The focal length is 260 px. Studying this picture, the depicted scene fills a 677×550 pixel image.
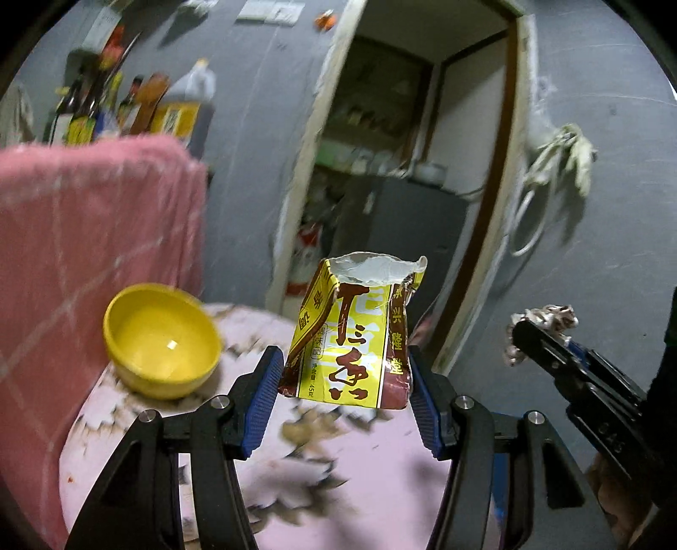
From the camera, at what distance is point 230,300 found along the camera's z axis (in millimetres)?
710

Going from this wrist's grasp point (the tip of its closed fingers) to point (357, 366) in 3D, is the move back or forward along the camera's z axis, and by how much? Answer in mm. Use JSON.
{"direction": "back", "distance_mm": 28}

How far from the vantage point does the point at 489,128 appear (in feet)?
3.35

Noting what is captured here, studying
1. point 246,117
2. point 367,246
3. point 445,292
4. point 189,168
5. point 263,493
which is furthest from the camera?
point 445,292

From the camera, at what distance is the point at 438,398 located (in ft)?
0.26

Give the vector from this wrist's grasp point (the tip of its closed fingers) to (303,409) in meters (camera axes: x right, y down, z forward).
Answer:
(-0.043, 0.113, 0.151)

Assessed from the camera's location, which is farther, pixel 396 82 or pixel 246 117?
pixel 396 82

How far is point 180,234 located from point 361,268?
1.408 ft

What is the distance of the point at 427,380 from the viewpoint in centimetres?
8.8

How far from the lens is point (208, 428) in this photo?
0.201ft

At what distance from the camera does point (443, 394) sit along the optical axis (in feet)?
0.26

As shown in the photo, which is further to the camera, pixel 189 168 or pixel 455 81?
pixel 455 81

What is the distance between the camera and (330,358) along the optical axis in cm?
10.4

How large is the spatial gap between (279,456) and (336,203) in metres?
1.53

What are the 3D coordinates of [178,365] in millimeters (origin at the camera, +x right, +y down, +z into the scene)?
(-199, 100, 265)

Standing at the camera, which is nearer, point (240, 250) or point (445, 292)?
point (240, 250)

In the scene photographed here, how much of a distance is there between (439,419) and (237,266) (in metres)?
0.69

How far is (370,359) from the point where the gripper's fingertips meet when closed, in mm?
31

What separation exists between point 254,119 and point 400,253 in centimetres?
84.7

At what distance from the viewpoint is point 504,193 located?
2.500 ft

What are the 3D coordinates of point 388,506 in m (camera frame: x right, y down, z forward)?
(0.048, 0.221, 0.186)

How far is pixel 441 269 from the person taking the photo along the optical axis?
1.26 m

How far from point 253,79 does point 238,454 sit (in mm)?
741

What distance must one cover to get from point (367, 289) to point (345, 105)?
2032 mm

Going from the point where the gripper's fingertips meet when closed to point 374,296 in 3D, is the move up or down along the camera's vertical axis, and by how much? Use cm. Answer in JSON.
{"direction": "up", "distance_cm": 3.0}

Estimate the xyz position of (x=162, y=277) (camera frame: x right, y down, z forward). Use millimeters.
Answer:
(-299, -12, 365)

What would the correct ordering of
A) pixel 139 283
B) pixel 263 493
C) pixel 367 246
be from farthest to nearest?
pixel 367 246 > pixel 139 283 > pixel 263 493
